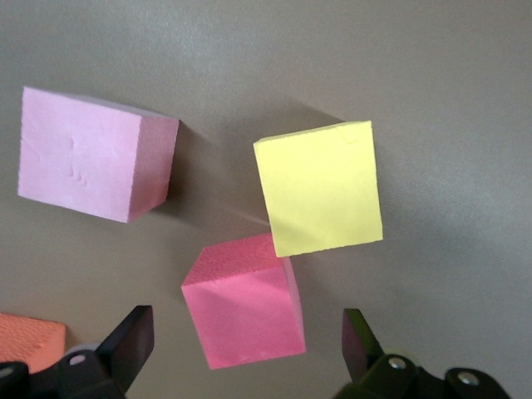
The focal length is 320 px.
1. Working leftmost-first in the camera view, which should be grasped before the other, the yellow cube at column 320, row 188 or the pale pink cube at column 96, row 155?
the pale pink cube
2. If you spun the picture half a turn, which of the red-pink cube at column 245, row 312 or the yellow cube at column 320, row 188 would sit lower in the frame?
the yellow cube
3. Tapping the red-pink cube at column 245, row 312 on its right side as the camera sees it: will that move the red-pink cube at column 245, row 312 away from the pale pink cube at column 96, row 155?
no
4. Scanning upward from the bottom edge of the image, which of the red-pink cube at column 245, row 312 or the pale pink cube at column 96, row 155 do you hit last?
the pale pink cube
